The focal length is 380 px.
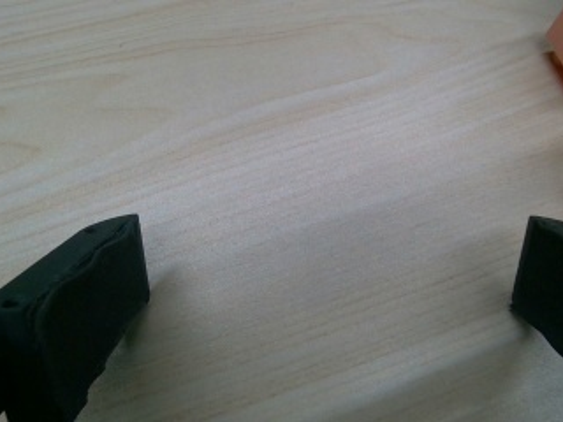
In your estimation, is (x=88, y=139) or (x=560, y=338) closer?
(x=560, y=338)

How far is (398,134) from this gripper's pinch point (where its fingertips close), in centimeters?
3.9

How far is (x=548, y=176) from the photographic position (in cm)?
10.8

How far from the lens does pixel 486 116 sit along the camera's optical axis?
4.67 inches

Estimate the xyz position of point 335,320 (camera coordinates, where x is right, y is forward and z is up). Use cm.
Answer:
(1.3, 9.4, -2.7)

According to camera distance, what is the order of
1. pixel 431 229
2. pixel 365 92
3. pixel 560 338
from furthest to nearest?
1. pixel 365 92
2. pixel 431 229
3. pixel 560 338

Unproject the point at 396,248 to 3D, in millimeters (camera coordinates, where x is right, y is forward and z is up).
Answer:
(31, 101, -10)

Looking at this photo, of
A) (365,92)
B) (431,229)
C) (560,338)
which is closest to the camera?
(560,338)

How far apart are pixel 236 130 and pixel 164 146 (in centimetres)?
2.3

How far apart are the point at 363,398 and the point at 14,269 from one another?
95 mm

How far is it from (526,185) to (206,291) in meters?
0.095

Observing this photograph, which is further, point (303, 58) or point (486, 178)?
point (303, 58)

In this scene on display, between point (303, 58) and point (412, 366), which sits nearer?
point (412, 366)

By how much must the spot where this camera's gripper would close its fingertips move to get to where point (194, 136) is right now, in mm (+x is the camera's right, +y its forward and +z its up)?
(-41, 7, 31)

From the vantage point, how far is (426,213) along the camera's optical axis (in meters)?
0.105

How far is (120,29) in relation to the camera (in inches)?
5.65

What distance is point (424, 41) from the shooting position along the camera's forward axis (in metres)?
0.135

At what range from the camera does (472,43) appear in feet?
0.438

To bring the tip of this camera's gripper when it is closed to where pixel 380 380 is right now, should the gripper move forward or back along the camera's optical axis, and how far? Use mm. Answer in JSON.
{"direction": "back", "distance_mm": 26}

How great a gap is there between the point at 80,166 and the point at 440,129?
111mm

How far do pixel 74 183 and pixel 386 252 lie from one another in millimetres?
92

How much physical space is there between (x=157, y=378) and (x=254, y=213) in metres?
0.047

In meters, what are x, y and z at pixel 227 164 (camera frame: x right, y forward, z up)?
(-0.016, 0.115, 0.014)

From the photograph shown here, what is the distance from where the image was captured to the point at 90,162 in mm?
117

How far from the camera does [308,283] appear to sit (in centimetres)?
9.8

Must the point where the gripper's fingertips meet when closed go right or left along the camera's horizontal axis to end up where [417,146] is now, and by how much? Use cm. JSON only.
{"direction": "right", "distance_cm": 2.8}

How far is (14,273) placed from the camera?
10.3 centimetres
